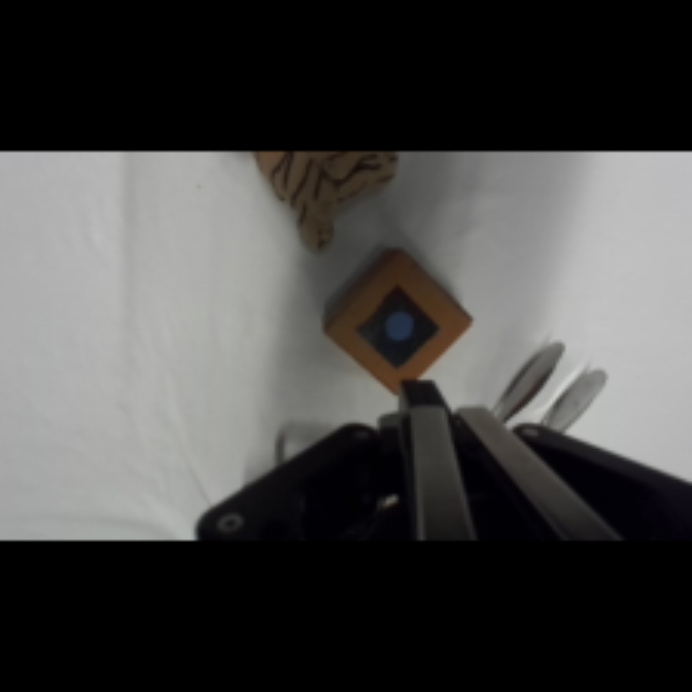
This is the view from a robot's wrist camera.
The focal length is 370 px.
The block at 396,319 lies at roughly 30.4 cm from the camera.
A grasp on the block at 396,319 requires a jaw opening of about 9.3 cm.
